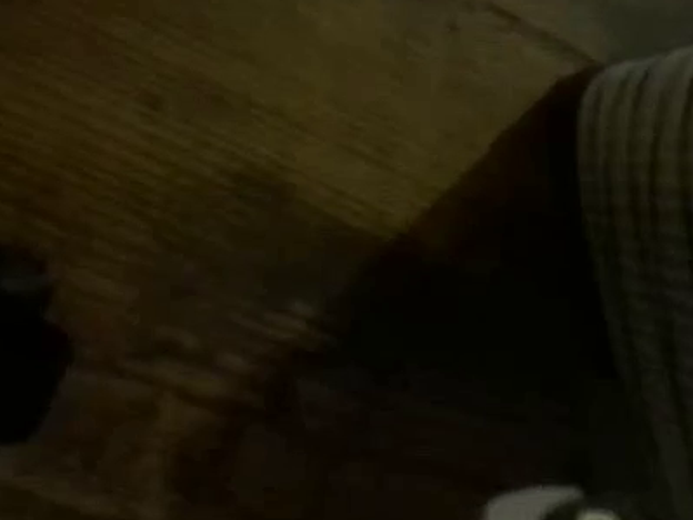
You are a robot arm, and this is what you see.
- Looking at this photo, what's the depth of point (250, 235) (inches)? Leave out the unit.
= 8.8
- Looking at this photo, what's the depth of point (231, 2) (inches)? Leave out the unit.
= 8.7
- Looking at this photo, what's the depth of point (68, 127) (inches)? Leave out the unit.
= 8.5
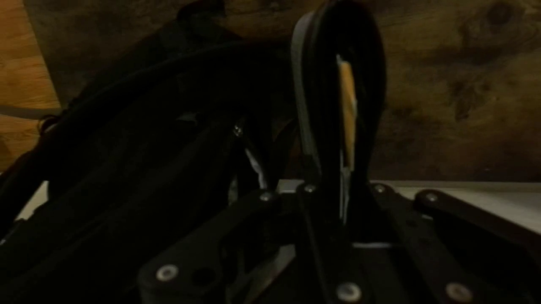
- Looking at this photo, what's the depth of the tan strip located at (349, 112) (inches)? Leave out the unit.
= 5.2
- Looking at this photo, what's the depth of point (167, 26) (inches)? Leave out the unit.
= 16.7
- Looking at this photo, what's the depth of point (489, 14) (inches)? Leave out the unit.
= 14.3
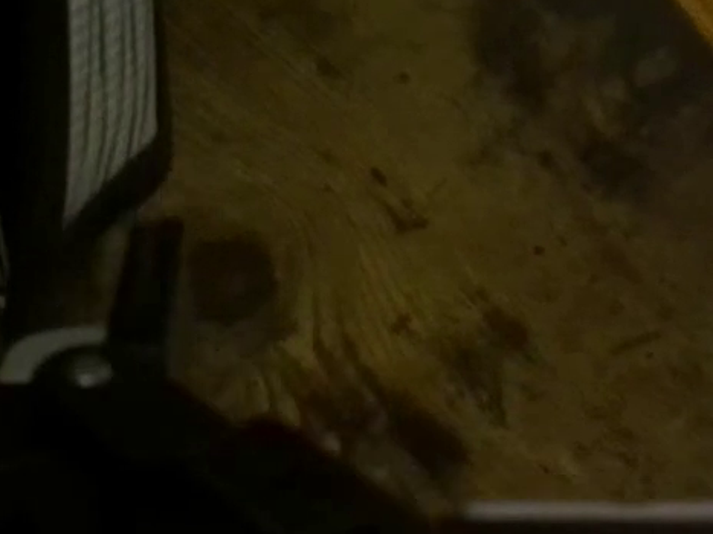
- Looking at this photo, what's the depth of the wooden tabletop located at (344, 78) (inches)? Leave out the unit.
= 10.9
- Looking at this photo, what's the depth of point (712, 377) (inches)? Leave out the unit.
= 13.3
- Looking at this photo, what's the depth of point (480, 165) (inches)? Leave out the unit.
= 11.6
